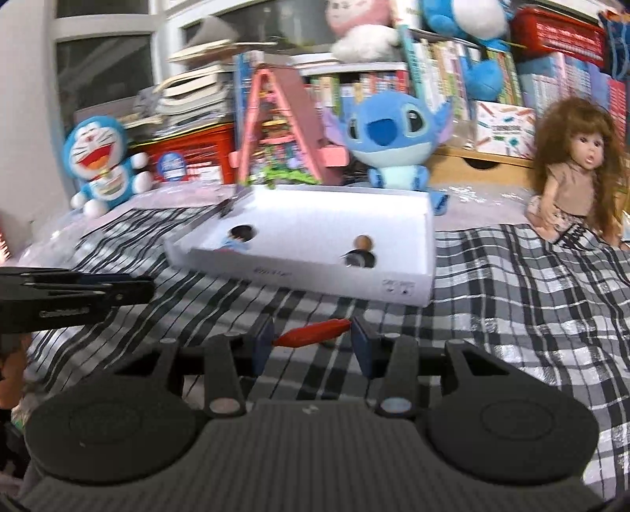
The camera's distance to point (408, 235) comes out to 14.2 inches.
Checking the small brown ball located at (362, 241) against point (382, 275), the farther from the camera turns out to be the small brown ball located at (362, 241).
In the depth comparison of point (96, 160) and point (294, 228), the closer one is point (294, 228).
Along the optical axis, point (471, 61) is offset behind point (379, 327) by 7.4 inches.
The real-world distance between the small brown ball located at (362, 241) and point (382, 275) is approximately 3.7 inches.
Point (318, 226) is at a depth of 15.8 inches.
